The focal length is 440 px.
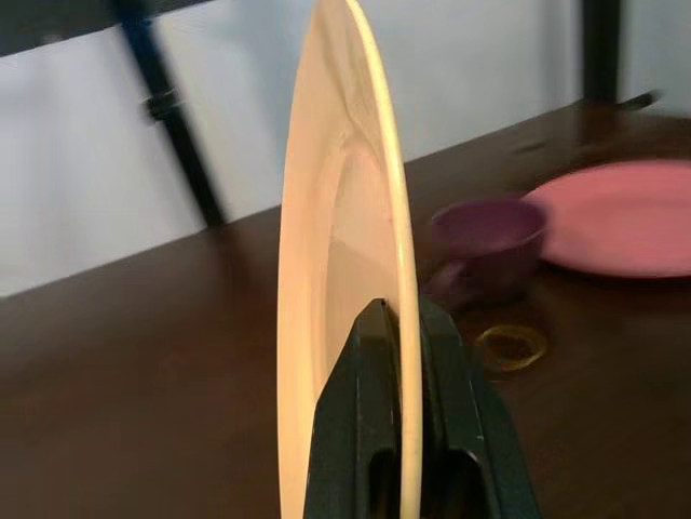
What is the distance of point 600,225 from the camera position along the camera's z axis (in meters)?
0.397

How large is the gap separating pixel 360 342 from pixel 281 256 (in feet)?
0.485

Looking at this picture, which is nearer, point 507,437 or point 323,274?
point 507,437

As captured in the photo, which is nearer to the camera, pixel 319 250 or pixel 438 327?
pixel 438 327

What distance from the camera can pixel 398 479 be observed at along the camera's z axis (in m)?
0.065

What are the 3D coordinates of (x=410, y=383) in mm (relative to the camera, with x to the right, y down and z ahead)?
(10, 21, 69)

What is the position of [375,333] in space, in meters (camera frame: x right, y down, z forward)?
(0.005, 0.016, 0.085)

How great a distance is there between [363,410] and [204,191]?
2.358 ft

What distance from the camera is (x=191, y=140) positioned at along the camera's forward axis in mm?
703

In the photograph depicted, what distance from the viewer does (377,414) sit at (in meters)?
0.068

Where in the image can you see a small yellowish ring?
(513,345)

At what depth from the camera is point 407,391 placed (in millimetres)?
68

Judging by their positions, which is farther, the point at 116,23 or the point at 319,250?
the point at 116,23

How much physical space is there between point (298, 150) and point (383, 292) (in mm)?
102

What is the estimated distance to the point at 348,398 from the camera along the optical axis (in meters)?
0.073

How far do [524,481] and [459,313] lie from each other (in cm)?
28.9

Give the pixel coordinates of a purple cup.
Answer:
(486, 243)

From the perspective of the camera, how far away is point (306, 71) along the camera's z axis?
0.167m

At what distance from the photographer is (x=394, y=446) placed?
0.065 m
